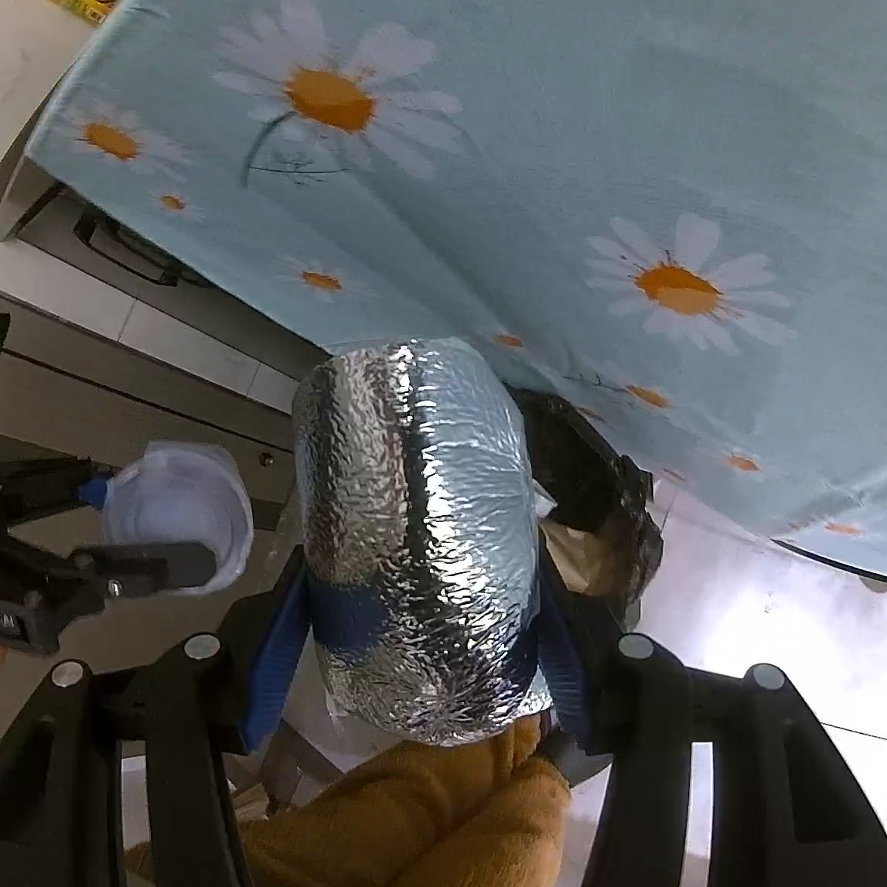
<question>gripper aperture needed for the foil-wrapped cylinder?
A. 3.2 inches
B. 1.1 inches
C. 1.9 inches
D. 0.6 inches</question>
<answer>C</answer>
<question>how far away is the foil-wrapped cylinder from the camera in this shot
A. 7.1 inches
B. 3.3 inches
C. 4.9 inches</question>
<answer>B</answer>
